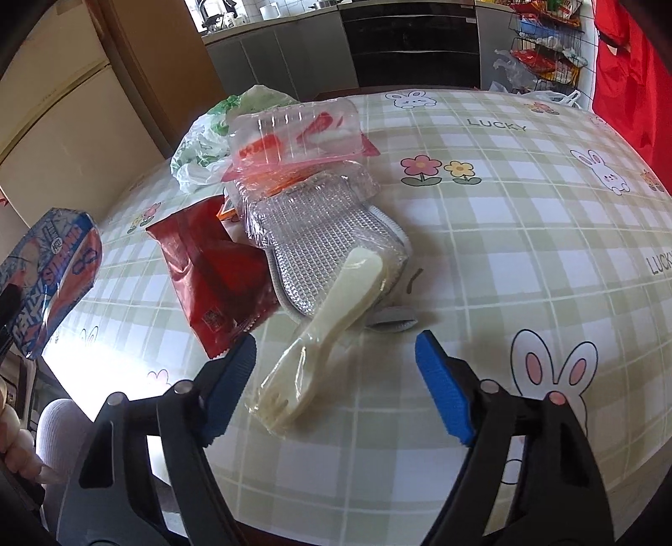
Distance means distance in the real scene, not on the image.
### Work out how far the spot at pixel <391, 150> is from the spot at pixel <318, 123>. Answer in a sentence.
The distance separating the spot at pixel <391, 150> and the spot at pixel <318, 123> is roughly 0.098 m.

### camera to the spot at pixel <229, 402> distance pls
Answer in a sentence.
Relative to the camera, the spot at pixel <229, 402> sits at a depth of 0.079 m.

### Next: the spot at pixel <217, 279> or the spot at pixel <147, 266>, which is closer to the camera? Answer in a sentence.
Between the spot at pixel <147, 266> and the spot at pixel <217, 279>, the nearer to the camera turns out to be the spot at pixel <217, 279>.

### In terms of distance to the camera, which is greater: the spot at pixel <318, 123> or the spot at pixel <455, 323>? Answer in a sentence.
Between the spot at pixel <318, 123> and the spot at pixel <455, 323>, the more distant from the lens is the spot at pixel <318, 123>.

### what is distance of the spot at pixel <411, 65> to the camera
Answer in a sentence.
The distance from the camera to the spot at pixel <411, 65> is 1.348 m.

### How far does the spot at pixel <391, 150> lie from the point of view of this shot? Answer in a sentence.
In this image, the depth of the spot at pixel <391, 150> is roughly 0.262 m.

### What distance separates the spot at pixel <217, 279> from the spot at pixel <455, 323>? Reply in plain English.
Straight-line distance, the spot at pixel <217, 279> to the spot at pixel <455, 323>: 0.162 m.

